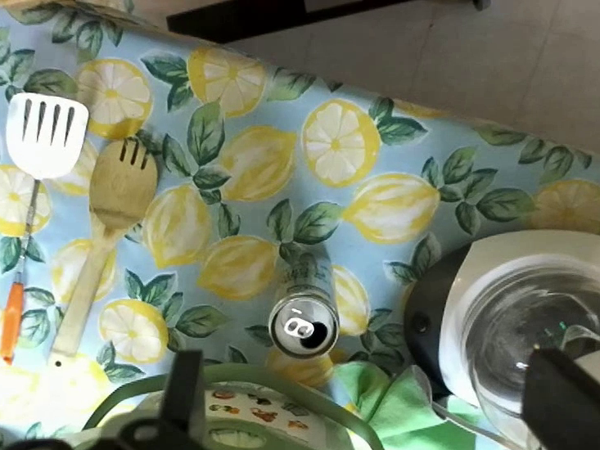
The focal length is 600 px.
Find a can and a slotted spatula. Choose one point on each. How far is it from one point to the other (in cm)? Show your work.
Can: pixel (304, 317), depth ≈ 46.6 cm
Slotted spatula: pixel (45, 117), depth ≈ 57.0 cm
Difference in the image plane ≈ 30.2 cm
Depth difference = 57.0 - 46.6 = 10.4 cm
Distance = sqrt(difference in the image plane^2 + depth difference^2) = sqrt(30.2^2 + 10.4^2) = 31.9 cm
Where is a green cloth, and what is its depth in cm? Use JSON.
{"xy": [420, 436], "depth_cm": 61.5}
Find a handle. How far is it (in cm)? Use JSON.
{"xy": [12, 312], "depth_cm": 66.1}
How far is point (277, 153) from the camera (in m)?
0.574
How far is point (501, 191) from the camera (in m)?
0.565
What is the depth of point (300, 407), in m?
0.557
